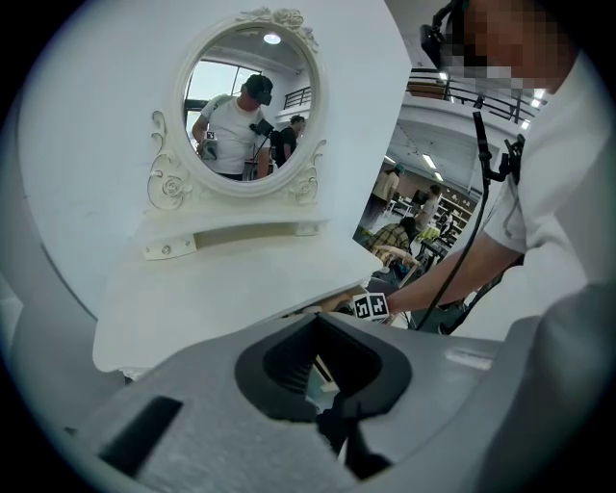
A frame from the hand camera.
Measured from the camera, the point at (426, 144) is 300 centimetres away.
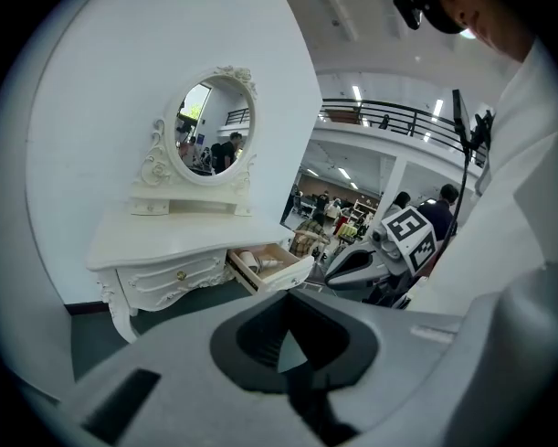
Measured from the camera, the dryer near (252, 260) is 61 centimetres away.
